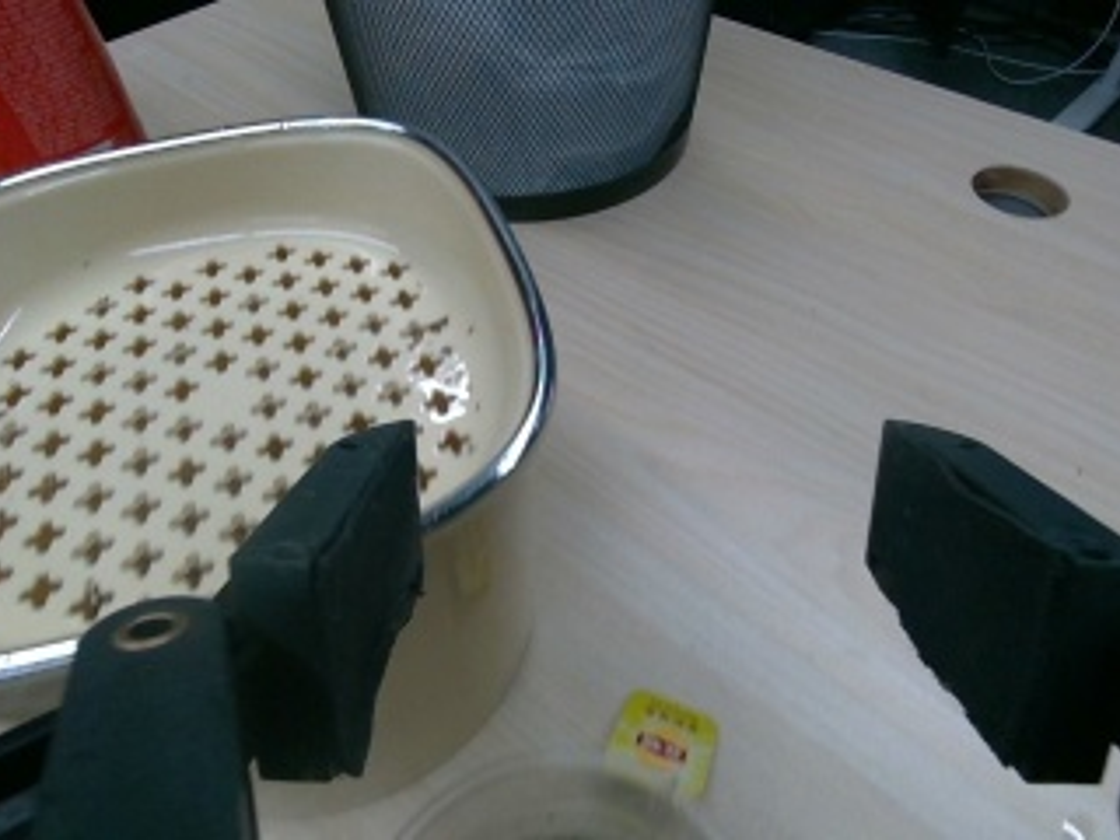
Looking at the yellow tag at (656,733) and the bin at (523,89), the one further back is the bin.
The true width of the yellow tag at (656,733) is 2.9 centimetres.
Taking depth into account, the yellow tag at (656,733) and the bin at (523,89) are 27.1 centimetres apart.
